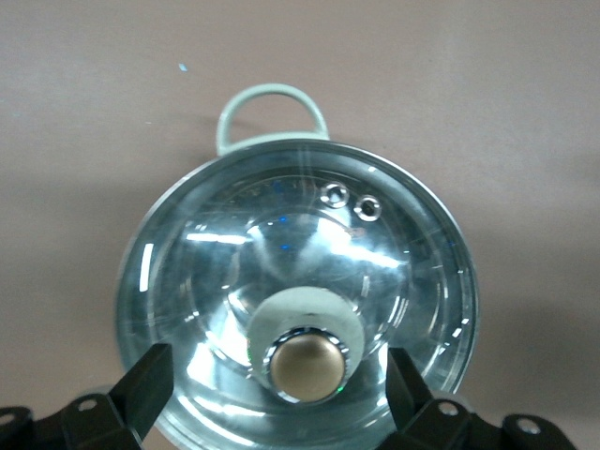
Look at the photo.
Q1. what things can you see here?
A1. there's a pot with a pale green loop handle, a clear glass lid with a round knob, and two black gripper fingers, all over a plain brownish surface.

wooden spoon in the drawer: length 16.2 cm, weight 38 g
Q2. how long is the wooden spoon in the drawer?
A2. 16.2 cm

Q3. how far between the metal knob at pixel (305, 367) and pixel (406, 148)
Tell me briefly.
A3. About 24.7 centimeters.

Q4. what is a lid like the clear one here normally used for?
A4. it's used to cover a pot while cooking, keeping heat and steam in.

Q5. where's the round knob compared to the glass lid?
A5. the knob is on top of the glass lid.

